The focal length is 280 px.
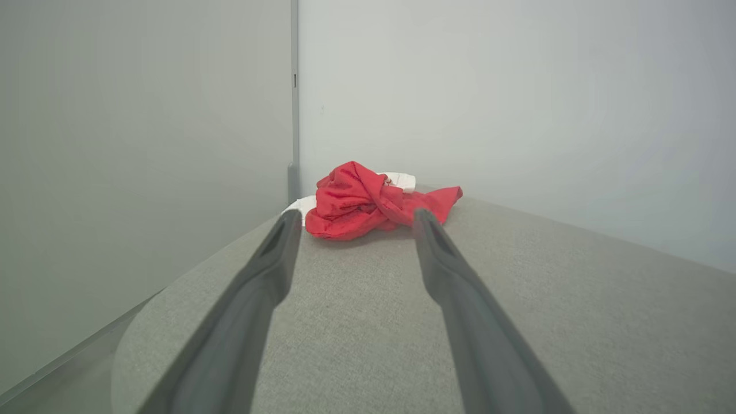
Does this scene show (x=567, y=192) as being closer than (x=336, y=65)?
Yes

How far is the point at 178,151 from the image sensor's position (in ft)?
1.911

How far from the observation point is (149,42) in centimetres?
47.4

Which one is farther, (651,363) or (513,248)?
(513,248)

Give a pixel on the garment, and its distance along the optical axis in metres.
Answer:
[368,200], 0.345 metres

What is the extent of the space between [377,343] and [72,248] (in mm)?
550

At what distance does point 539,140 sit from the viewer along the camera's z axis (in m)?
0.615

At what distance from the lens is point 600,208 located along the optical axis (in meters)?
0.602

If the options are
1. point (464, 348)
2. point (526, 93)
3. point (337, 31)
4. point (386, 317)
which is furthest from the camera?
point (337, 31)

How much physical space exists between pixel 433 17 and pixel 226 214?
710 millimetres

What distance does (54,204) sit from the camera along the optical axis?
0.412 m

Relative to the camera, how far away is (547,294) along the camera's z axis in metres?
0.297

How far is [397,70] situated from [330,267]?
0.569 meters

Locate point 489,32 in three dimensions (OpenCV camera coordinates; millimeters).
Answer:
(261, -354, 587)

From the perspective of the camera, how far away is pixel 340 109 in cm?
82.6

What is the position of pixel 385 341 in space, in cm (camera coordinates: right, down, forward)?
(1.7, 12.7, 24.6)

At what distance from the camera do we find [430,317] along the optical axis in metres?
0.268

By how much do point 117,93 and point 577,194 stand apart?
0.922 meters
